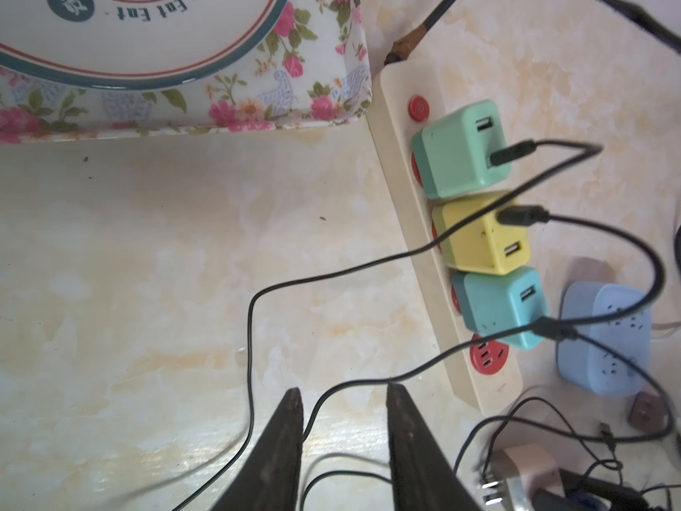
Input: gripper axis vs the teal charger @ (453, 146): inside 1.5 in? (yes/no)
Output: no
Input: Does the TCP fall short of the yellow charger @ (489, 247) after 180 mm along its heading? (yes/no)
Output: no
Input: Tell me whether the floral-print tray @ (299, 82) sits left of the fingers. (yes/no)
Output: yes
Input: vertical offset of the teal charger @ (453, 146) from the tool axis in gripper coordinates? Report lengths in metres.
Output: up by 0.064
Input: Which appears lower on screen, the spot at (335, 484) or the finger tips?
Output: the spot at (335, 484)
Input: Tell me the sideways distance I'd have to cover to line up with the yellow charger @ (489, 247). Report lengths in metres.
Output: right by 0.080
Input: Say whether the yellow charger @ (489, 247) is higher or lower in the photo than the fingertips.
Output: higher
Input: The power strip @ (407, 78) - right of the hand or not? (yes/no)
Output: yes
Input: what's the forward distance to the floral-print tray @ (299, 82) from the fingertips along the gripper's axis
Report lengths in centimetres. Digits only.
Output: 15.5
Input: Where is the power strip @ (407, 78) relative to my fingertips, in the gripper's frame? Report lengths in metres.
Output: right by 0.045, up by 0.095 and forward by 0.157
